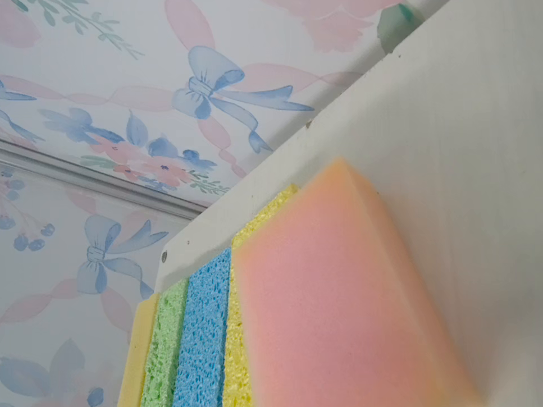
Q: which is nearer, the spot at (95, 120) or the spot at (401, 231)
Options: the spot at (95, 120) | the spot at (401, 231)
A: the spot at (401, 231)
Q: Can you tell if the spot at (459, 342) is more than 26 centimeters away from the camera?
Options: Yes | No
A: No
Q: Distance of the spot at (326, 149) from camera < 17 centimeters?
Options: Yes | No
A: No
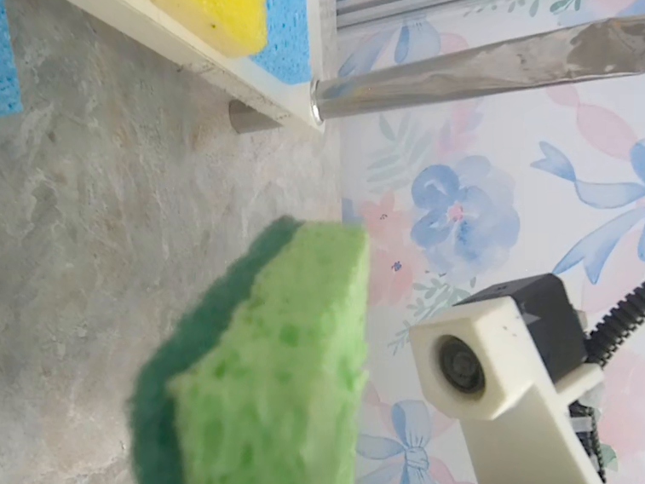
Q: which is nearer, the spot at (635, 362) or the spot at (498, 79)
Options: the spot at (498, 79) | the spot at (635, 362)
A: the spot at (498, 79)
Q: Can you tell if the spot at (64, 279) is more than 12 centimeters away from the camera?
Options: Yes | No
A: Yes
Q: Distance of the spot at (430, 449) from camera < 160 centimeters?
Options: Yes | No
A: Yes
